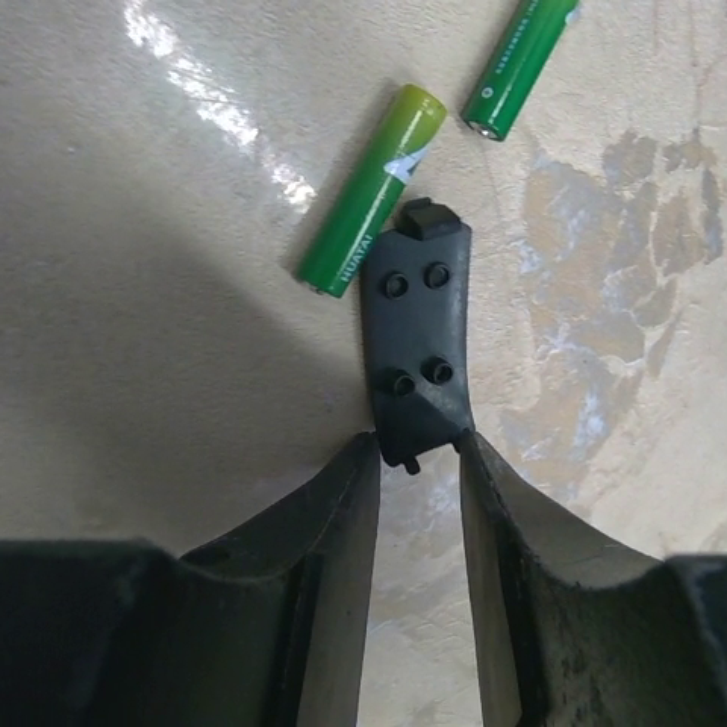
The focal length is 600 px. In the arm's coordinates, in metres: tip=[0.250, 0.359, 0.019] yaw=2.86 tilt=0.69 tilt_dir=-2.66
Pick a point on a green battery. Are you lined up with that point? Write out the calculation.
Green battery: at (400, 143)
Spot straight below the gripper: (415, 444)
Offset right in the image ≈ -0.007 m
Offset up in the image ≈ 0.071 m
Image right, in the arm's axes = (cos(yaw), sin(yaw)) = (cos(2.86), sin(2.86)) = (-0.961, 0.278)
Image up, in the arm's axes = (-sin(yaw), cos(yaw)) = (-0.278, -0.961)
Move = offset right × image right + offset up × image up = -0.007 × (-0.961, 0.278) + 0.071 × (-0.278, -0.961) = (-0.013, -0.070) m
Goal = tip + move = (0.250, 0.359) + (-0.013, -0.070) = (0.237, 0.289) m
Length of the move = √((-0.013)² + (-0.070)²) = 0.071 m
Lined up (within 0.02 m)? 0.071 ≥ 0.02, so no
